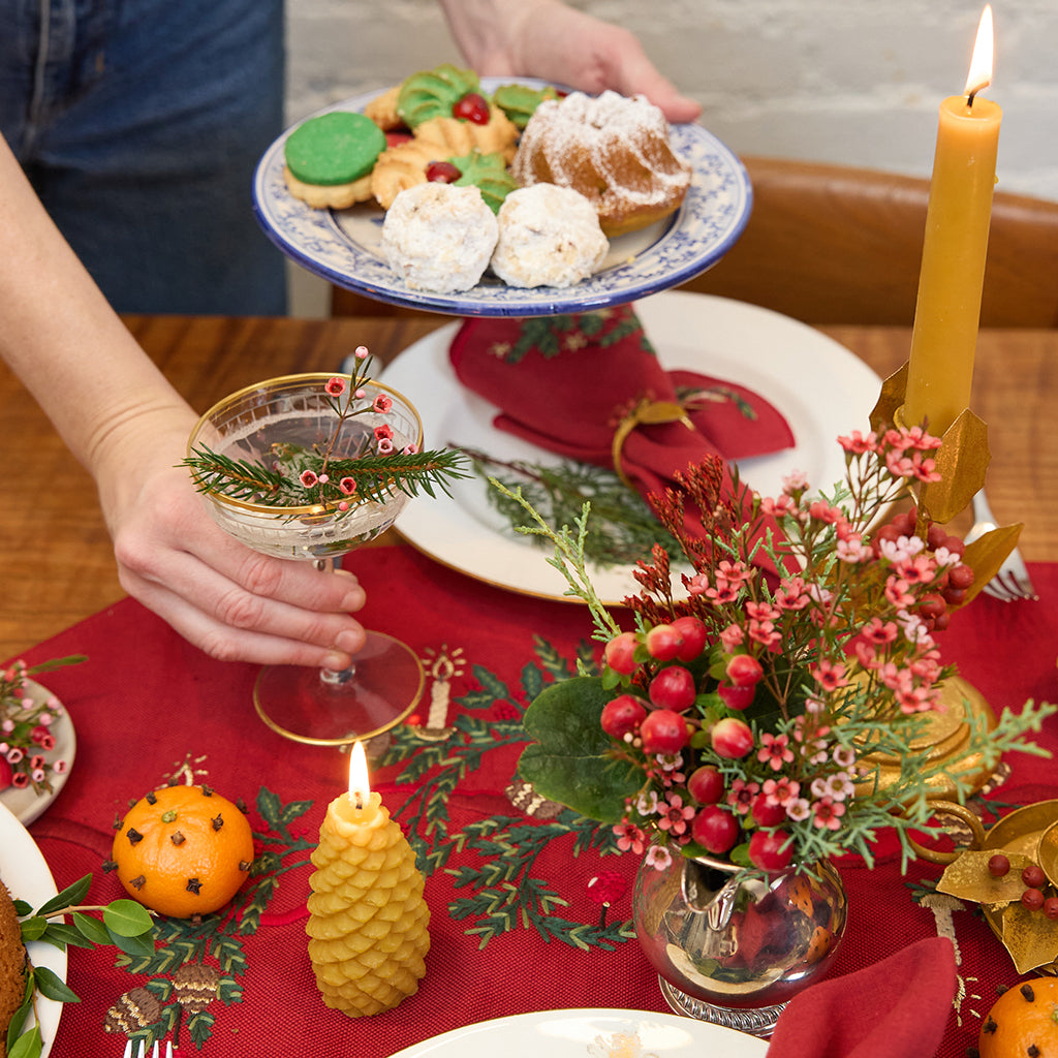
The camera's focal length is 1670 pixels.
[INFO] sensor-to-coupe glass at (317, 543) distance: 672 mm
[INFO] the white dinner plate at (677, 342) depth from viewpoint: 959 mm
[INFO] est. distance the white dinner plate at (677, 342) to the red cloth napkin at (602, 387): 112 mm
[INFO] range to the red cloth napkin at (602, 387): 863 mm
[INFO] the coupe glass at (317, 543) → the blue and white ceramic plate at (613, 284) length: 194 mm
